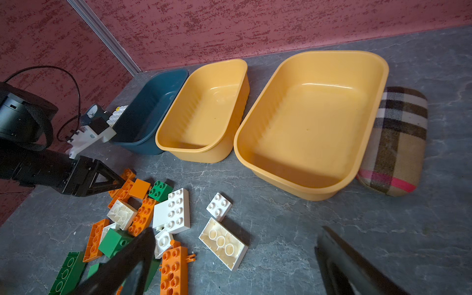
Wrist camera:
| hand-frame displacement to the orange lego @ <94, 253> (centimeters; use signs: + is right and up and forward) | [-25.9, -21.8, 12.5] |
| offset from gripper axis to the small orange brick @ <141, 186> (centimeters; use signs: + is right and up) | [-18.4, -13.0] |
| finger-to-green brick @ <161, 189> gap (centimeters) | 26.8 |
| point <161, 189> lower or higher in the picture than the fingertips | higher |
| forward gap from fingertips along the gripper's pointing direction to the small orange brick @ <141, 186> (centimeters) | 19.6 |
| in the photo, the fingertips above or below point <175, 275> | above |
